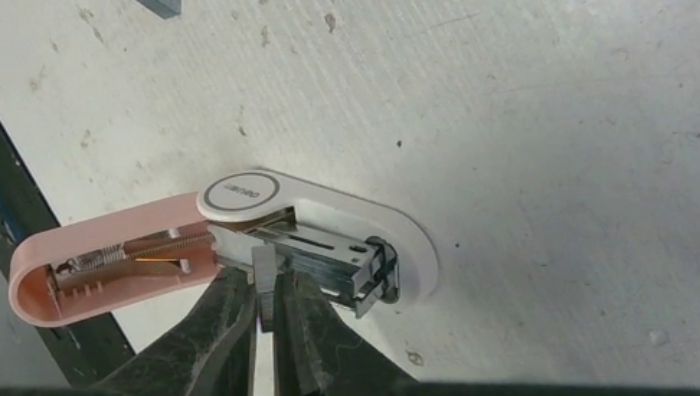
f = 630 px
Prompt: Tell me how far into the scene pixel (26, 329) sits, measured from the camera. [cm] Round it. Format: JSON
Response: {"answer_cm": 43}

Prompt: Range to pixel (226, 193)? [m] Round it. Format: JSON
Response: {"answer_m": 0.17}

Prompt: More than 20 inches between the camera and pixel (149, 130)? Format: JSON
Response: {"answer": false}

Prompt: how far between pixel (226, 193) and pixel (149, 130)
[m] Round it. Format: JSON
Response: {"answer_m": 0.06}

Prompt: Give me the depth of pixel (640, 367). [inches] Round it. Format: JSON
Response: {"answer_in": 5}

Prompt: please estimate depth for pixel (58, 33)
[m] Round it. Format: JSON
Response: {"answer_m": 0.22}

